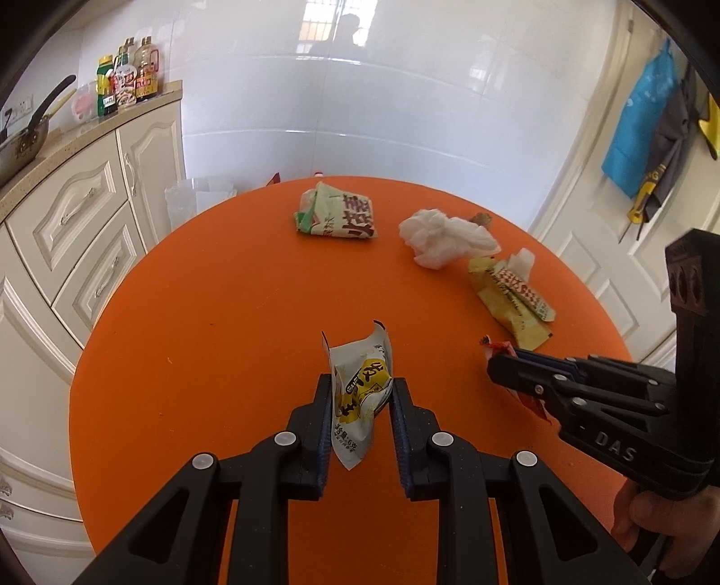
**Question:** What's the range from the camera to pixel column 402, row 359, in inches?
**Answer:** 7.3 inches

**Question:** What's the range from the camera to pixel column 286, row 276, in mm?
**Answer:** 214 millimeters

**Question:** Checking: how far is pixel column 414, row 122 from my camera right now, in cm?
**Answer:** 85.5 centimeters

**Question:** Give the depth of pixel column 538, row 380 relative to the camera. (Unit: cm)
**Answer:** 14.9 centimeters

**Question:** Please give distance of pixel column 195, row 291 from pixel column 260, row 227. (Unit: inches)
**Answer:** 3.6 inches

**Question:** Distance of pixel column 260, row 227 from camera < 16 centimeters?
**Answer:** Nope

